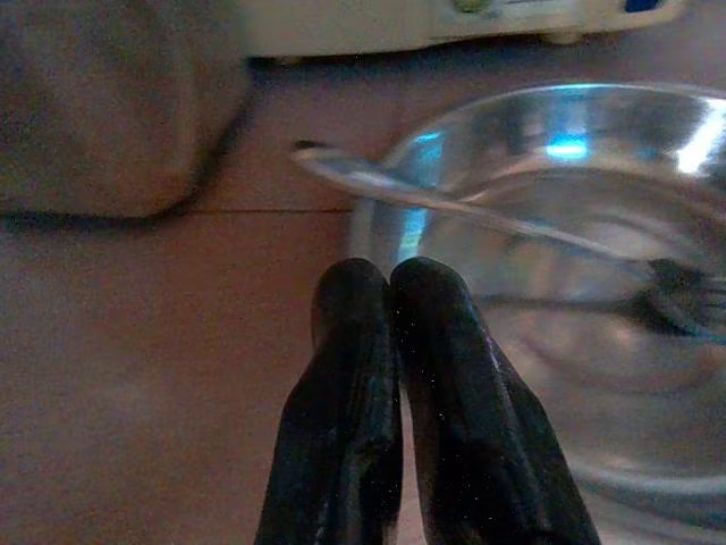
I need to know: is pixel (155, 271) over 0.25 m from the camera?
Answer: no
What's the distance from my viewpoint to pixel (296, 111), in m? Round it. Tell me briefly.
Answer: The depth of pixel (296, 111) is 0.24 m.
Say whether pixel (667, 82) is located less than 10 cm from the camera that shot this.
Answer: no
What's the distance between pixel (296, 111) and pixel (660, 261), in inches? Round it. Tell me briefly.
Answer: The straight-line distance between pixel (296, 111) and pixel (660, 261) is 7 in.
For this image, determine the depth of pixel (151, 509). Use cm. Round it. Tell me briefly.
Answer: Pixel (151, 509) has a depth from the camera of 13 cm.
